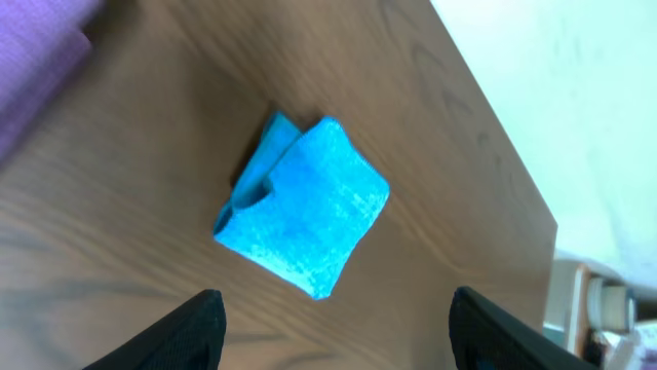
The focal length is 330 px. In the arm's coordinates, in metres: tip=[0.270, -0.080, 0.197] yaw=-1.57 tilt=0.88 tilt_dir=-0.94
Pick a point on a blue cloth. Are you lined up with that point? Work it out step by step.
Blue cloth: pixel (309, 196)
Spot straight below the gripper: (130, 231)
Gap right in the picture ≈ 0.133 m
Gap up in the picture ≈ 0.026 m
Picture right, in the arm's axes = (cos(yaw), sin(yaw)) = (cos(-1.57), sin(-1.57)) = (0.001, -1.000)
Picture up, in the arm's axes = (-sin(yaw), cos(yaw)) = (1.000, 0.001)
Move = gap right × picture right + gap up × picture up = 0.133 × (0.001, -1.000) + 0.026 × (1.000, 0.001) = (0.026, -0.133) m
Goal = tip + move = (0.270, -0.080) + (0.026, -0.133) = (0.296, -0.213) m
Length of the move = √(0.026² + (-0.133)²) = 0.136 m
Lined up (within 0.02 m)? 0.136 ≥ 0.02, so no
